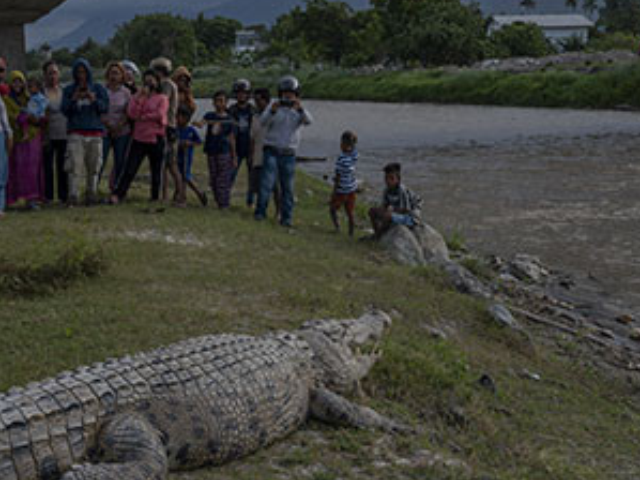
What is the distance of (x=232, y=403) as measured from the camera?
4848 mm

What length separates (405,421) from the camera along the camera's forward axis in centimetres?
578

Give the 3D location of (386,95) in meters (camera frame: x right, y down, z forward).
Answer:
(3.69, -8.13, 59.04)

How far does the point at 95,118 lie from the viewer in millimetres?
12063

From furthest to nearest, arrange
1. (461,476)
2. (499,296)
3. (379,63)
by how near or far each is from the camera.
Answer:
1. (379,63)
2. (499,296)
3. (461,476)

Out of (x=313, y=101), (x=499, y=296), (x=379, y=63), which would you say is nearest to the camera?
(x=499, y=296)

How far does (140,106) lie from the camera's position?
473 inches

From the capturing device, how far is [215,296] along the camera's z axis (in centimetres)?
782

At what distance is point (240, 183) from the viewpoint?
16398 mm

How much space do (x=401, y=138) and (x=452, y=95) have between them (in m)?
22.3

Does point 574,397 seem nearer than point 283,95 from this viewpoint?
Yes

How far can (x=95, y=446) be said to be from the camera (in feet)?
14.6

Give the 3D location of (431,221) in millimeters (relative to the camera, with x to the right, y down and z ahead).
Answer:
(1769, -271, 16525)

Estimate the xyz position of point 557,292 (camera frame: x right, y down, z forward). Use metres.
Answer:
(2.70, 0.62, 11.77)

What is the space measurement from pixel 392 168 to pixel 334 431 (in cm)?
653

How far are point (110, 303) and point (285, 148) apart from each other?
16.0 ft

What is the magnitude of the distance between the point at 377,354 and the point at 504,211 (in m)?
12.1

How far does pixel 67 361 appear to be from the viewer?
587 centimetres

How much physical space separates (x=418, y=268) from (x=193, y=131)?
3.83m

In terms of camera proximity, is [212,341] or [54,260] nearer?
[212,341]

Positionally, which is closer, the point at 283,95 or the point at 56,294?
the point at 56,294

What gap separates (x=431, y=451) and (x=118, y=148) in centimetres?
806

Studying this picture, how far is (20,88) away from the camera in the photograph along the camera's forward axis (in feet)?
38.8
